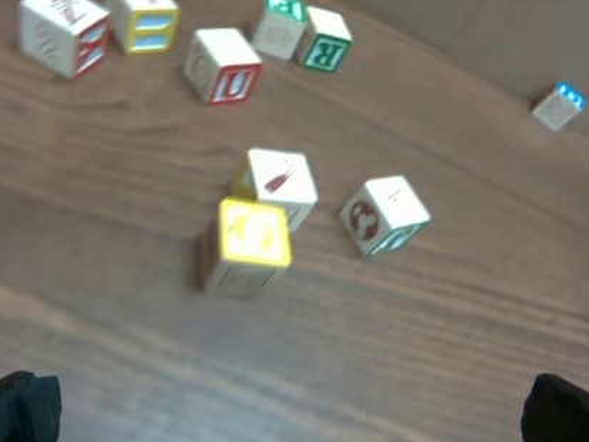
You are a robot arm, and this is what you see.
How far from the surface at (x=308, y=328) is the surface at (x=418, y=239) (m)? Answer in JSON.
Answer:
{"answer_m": 0.105}
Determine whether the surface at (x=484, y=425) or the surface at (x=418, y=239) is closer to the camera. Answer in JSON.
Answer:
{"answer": "surface at (x=484, y=425)"}
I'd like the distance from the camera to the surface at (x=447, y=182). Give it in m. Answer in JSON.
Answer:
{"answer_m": 0.337}
